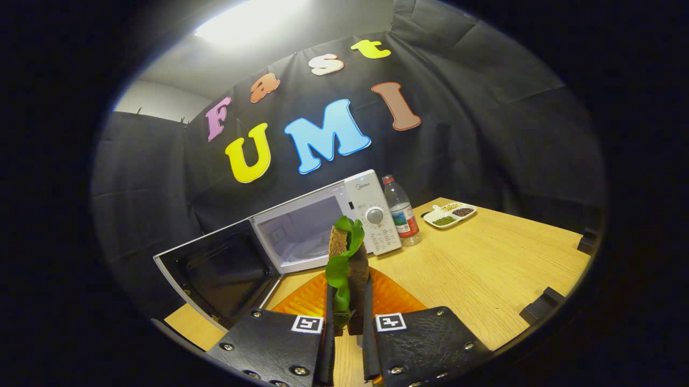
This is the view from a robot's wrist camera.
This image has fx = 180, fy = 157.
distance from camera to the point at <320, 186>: 76 centimeters.
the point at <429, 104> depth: 66 centimeters.
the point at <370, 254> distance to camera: 47 centimeters.
